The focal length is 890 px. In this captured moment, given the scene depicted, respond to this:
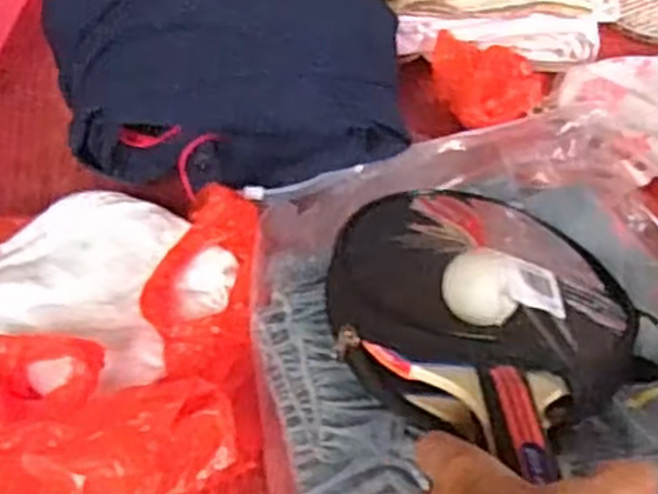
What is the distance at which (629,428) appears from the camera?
46.1 cm

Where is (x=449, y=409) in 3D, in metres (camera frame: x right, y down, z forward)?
(0.059, 0.079, 0.440)

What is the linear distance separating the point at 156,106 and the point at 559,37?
0.343 metres

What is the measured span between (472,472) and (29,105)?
0.591m

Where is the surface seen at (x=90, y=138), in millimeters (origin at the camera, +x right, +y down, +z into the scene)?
(-163, -75, 625)

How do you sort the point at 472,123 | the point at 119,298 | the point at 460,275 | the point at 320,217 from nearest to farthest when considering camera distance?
the point at 460,275 → the point at 119,298 → the point at 320,217 → the point at 472,123

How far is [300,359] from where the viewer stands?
0.483 meters

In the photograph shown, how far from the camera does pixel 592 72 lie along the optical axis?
27.26 inches

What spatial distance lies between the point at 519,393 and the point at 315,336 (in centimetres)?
12.4

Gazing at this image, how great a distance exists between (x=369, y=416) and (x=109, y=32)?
353mm

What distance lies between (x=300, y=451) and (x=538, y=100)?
1.145 feet

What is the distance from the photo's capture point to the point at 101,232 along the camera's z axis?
0.606 m

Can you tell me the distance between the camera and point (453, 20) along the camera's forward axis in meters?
0.744

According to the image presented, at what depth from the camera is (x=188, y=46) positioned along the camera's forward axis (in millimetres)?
646

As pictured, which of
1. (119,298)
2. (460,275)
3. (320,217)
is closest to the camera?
(460,275)

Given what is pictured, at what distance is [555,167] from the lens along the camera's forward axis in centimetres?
65.7

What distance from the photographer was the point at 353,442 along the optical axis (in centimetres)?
45.0

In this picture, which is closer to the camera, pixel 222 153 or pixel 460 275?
pixel 460 275

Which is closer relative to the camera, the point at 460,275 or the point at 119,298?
the point at 460,275

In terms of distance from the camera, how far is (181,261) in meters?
0.576

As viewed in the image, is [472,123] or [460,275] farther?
[472,123]

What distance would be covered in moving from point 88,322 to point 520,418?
27.4 cm

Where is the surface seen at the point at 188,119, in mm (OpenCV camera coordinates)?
(-101, -92, 648)
